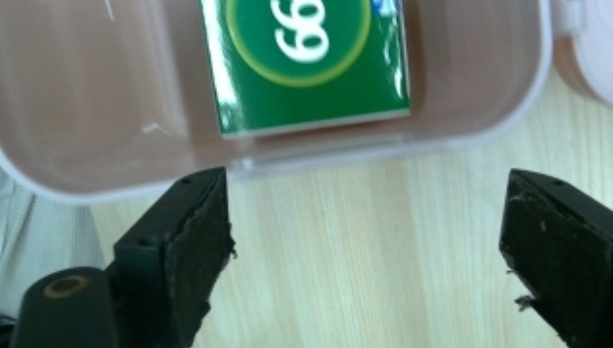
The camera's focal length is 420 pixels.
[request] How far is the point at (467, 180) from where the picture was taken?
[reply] Approximately 24.6 centimetres.
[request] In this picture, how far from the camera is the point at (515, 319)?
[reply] Roughly 26.2 centimetres.
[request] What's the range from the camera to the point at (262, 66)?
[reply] It's 15.8 centimetres away.
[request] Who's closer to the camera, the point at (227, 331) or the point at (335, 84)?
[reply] The point at (335, 84), I think.
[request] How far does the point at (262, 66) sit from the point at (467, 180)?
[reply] approx 14.9 centimetres
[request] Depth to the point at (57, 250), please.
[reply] About 33.5 centimetres from the camera.
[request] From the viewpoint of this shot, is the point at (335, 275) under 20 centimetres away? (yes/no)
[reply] no
